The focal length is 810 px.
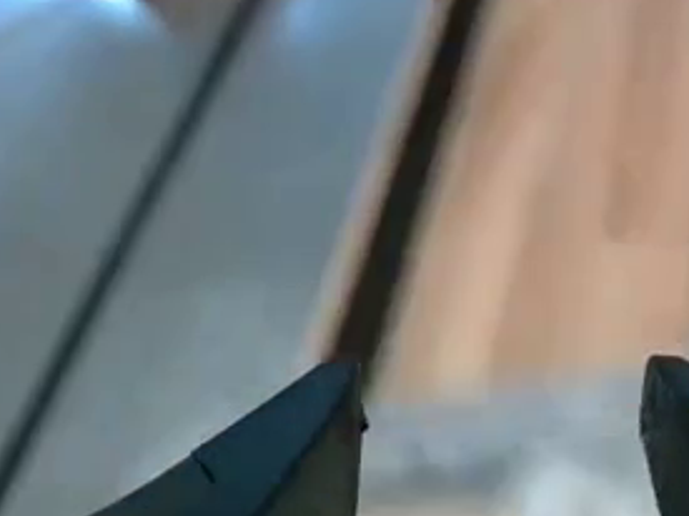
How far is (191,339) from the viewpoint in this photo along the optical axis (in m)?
1.542

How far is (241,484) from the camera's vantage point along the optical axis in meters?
0.070

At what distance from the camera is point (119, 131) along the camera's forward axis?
6.808 ft

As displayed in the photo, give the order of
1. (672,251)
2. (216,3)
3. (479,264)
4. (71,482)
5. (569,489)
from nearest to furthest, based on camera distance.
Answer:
(569,489) < (672,251) < (479,264) < (71,482) < (216,3)

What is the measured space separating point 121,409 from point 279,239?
42.9 centimetres

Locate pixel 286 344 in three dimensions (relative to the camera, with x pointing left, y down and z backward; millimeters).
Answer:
(98, 151, -1432)

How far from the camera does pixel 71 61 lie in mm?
2419

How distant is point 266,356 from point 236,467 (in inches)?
54.25

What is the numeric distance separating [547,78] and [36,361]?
149.2 centimetres

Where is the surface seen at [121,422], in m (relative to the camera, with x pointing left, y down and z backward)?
(0.399, 0.296, -1.494)

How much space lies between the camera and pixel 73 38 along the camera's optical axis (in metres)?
2.498

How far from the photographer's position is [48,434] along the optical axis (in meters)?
1.560

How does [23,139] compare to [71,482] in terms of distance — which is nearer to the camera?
[71,482]

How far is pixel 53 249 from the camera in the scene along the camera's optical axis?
190.7cm

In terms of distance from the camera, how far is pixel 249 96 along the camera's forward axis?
1.913m

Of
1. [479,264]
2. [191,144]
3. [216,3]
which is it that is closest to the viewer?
[479,264]

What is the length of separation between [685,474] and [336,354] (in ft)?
0.990

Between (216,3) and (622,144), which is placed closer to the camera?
(622,144)

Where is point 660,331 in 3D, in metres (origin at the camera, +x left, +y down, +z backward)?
(-0.131, 0.031, -0.326)

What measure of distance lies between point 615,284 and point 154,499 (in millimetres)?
311

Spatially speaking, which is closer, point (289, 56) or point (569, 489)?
point (569, 489)

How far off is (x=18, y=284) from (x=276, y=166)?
0.662 metres

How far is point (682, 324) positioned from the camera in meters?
0.324
